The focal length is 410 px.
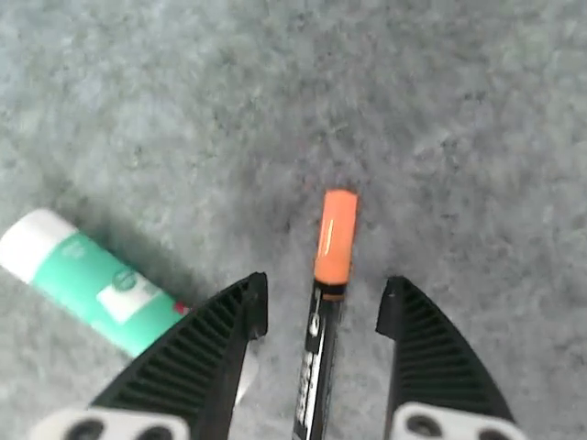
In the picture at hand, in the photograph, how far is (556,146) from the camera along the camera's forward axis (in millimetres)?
120

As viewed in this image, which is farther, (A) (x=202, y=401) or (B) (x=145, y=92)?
(B) (x=145, y=92)

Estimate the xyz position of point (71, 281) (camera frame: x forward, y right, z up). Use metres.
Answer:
(0.119, -0.066, -0.017)

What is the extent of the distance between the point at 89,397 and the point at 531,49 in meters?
0.181

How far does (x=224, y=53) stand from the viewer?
0.400 ft

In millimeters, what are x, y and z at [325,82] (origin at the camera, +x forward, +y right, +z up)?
(121, 7, 40)

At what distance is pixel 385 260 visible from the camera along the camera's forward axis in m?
0.130

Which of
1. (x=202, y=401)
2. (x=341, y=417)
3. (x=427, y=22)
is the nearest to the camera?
(x=202, y=401)

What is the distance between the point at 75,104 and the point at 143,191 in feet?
0.108

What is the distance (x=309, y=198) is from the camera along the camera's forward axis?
0.128 m

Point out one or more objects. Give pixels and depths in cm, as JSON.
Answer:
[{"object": "orange cap", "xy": [333, 239], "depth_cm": 12.1}, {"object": "glue stick", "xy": [93, 281], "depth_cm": 12.0}]

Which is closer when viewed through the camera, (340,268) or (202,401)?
(202,401)

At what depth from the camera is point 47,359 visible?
0.479 ft

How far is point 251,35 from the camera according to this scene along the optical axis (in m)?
0.120

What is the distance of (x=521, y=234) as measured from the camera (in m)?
0.125

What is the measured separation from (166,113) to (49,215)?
0.047 meters

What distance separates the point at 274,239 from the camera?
131mm

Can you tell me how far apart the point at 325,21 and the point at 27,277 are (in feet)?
0.372
